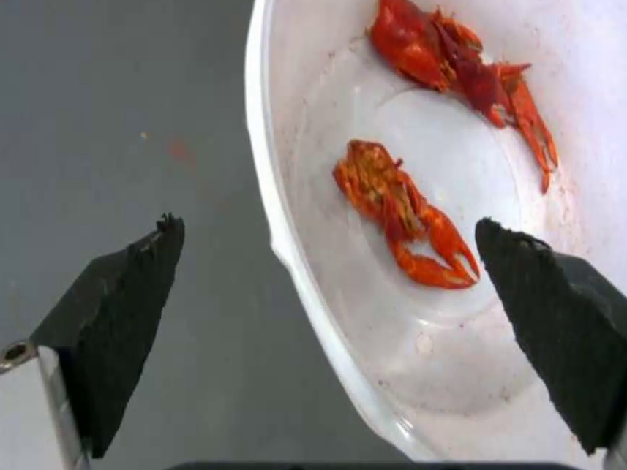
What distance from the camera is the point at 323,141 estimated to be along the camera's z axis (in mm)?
213

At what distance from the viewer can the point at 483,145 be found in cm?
23.6

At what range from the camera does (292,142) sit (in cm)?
20.7

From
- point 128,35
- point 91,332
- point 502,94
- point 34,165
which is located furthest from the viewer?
point 502,94

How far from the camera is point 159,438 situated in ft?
0.542

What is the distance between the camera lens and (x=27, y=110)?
0.180 meters

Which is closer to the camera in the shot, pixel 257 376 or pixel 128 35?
pixel 257 376

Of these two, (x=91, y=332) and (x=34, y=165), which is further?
(x=34, y=165)

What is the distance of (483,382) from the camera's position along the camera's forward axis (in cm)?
20.2

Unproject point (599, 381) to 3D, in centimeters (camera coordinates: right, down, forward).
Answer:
(6.3, 2.4, 8.0)

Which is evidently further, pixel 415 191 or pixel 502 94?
pixel 502 94

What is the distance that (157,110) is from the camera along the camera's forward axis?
0.195 meters

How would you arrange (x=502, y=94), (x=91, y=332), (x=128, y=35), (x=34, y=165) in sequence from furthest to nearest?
(x=502, y=94), (x=128, y=35), (x=34, y=165), (x=91, y=332)

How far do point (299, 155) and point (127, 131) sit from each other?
0.095 meters

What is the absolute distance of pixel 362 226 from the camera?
0.205m

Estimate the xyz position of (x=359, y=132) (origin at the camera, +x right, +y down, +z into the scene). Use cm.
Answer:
(2.8, -4.7, 21.8)

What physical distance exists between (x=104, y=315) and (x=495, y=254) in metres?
0.111

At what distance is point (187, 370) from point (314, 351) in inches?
2.55

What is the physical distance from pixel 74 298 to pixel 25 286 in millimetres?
120

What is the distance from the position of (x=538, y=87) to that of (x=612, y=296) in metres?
0.193

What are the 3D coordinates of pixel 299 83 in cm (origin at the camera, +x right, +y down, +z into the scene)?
(-0.8, -6.5, 20.1)

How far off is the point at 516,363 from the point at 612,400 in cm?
14.0

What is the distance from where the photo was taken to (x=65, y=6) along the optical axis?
0.196 meters
